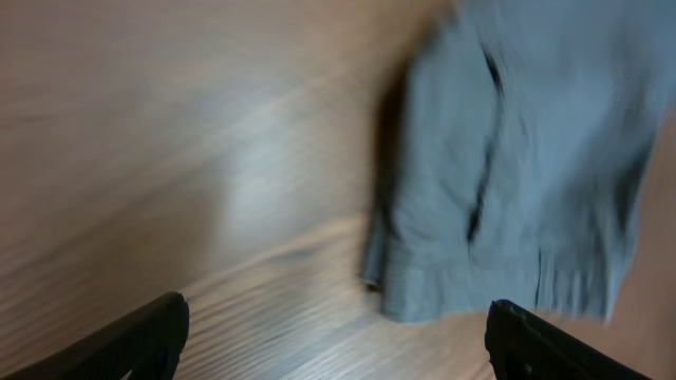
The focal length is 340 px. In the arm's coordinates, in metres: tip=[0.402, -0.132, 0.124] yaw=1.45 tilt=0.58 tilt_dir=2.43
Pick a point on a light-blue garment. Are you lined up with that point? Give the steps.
Light-blue garment: pixel (529, 140)
Going straight down, the gripper lands at: (265, 246)
Offset right in the picture ≈ 0.196 m
Offset up in the picture ≈ 0.077 m
Picture right, in the arm's axes = (cos(yaw), sin(yaw)) = (cos(1.45), sin(1.45)) = (0.121, 0.993)
Picture up, in the arm's axes = (-sin(yaw), cos(yaw)) = (-0.993, 0.121)
Move = offset right · picture right + offset up · picture up = 0.196 · (0.121, 0.993) + 0.077 · (-0.993, 0.121) = (-0.053, 0.204) m
New position = tip + move = (0.402, -0.132) + (-0.053, 0.204) = (0.349, 0.072) m
Length of the move = √((-0.053)² + 0.204²) = 0.211 m
Lined up (within 0.02 m)? 0.211 ≥ 0.02, so no
